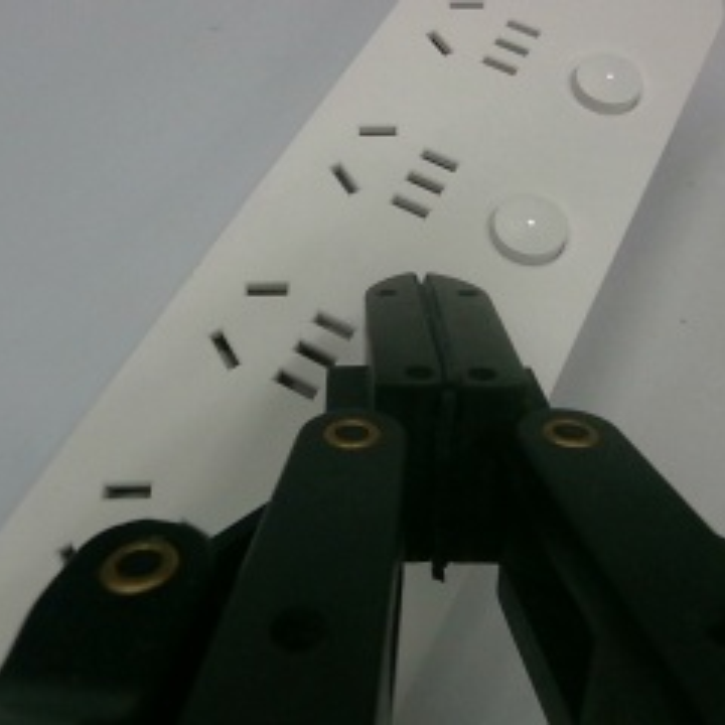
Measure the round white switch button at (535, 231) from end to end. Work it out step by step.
Actual size ≈ 1.5 cm
Opposite edges: (490, 231), (566, 231)
Apparent size = 566 − 490 = 76 px
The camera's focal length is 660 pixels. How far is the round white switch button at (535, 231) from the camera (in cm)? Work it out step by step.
Distance = focal length × actual size / apparent size = 660 × 1.5 / 76 = 13.0 cm
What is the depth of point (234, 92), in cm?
18.1
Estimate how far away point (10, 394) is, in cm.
14.5
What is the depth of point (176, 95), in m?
0.181
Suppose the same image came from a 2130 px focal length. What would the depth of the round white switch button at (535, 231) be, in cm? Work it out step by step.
Distance = focal length × actual size / apparent size = 2130 × 1.5 / 76 = 42.0 cm
